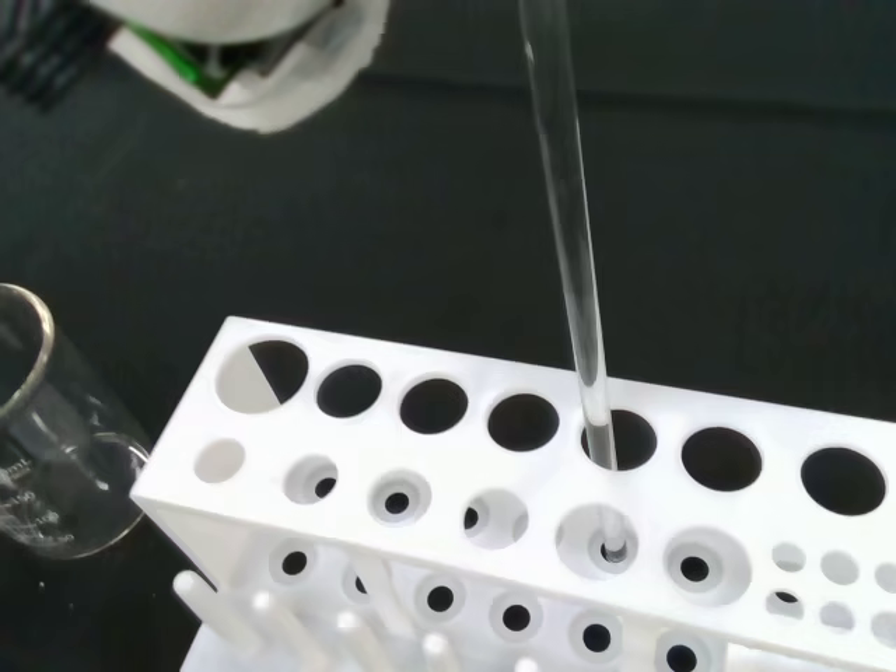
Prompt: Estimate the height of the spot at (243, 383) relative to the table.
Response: ~6.9 centimetres

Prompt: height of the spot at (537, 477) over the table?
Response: ~8.7 centimetres

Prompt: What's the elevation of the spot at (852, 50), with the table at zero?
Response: ~0.0 centimetres

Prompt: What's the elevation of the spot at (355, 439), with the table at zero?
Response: ~8.7 centimetres

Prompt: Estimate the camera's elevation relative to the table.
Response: ~30.9 centimetres

